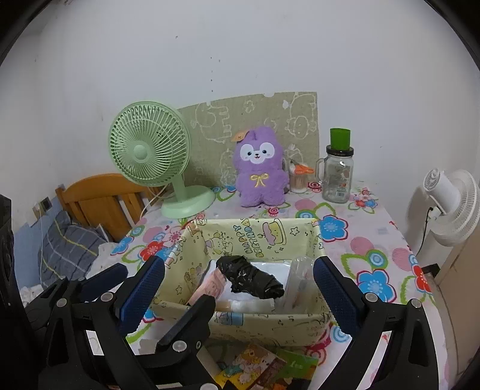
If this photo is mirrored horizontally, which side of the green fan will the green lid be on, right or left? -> Left.
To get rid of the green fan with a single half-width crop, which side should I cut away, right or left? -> Left.
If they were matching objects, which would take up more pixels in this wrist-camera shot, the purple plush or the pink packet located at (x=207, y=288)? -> The pink packet.
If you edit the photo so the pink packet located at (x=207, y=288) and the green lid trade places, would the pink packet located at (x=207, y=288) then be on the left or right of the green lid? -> Right.
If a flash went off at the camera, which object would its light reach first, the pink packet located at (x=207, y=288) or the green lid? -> The pink packet.
